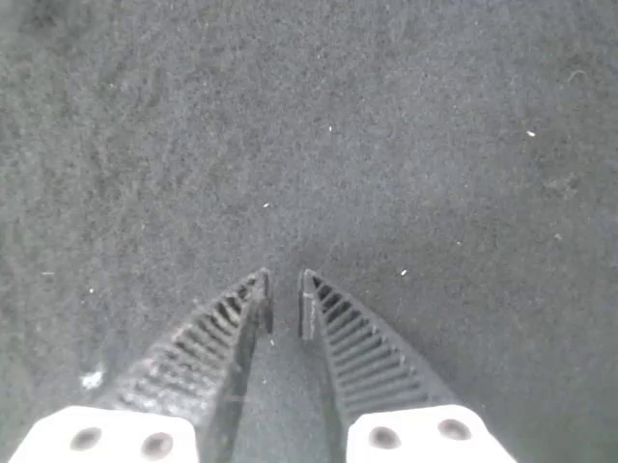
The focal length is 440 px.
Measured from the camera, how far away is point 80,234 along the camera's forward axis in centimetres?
15.4

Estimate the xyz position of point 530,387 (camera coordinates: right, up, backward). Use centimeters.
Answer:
(7.4, -5.3, -14.3)

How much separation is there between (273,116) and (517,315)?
10.5cm

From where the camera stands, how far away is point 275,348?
14.2 cm

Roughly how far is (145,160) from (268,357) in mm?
80

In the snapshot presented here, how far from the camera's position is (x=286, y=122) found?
151mm

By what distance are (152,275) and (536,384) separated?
13.3 cm

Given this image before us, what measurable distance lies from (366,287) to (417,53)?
0.266 ft

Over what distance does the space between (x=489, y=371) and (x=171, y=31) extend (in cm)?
15.9

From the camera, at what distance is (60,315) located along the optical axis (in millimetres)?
157

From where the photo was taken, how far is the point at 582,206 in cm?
14.3

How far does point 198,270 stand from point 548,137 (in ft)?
0.411

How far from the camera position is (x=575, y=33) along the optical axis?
14.5 centimetres

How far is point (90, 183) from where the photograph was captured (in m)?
0.154

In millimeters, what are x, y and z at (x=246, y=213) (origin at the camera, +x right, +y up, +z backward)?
(-20, 4, -151)

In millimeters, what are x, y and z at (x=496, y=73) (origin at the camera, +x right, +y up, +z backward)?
(64, 50, -146)

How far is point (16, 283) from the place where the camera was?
0.156 meters

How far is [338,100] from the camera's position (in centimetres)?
15.0
